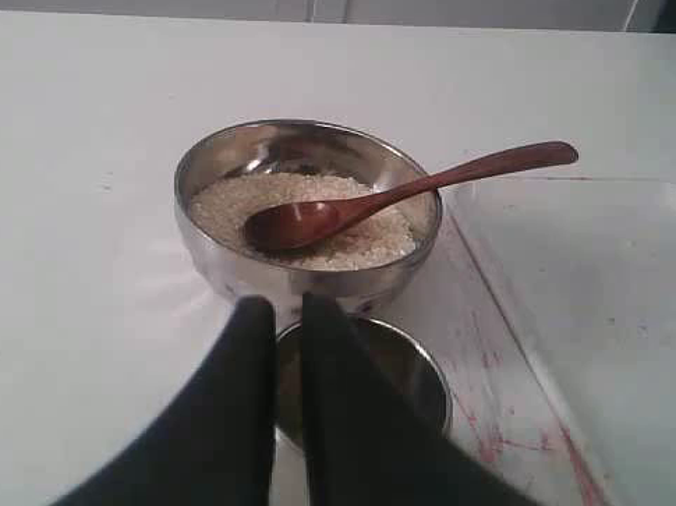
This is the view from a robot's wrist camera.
Along the camera's viewing axis, the bowl located at 269,145 is 468 millimeters out.
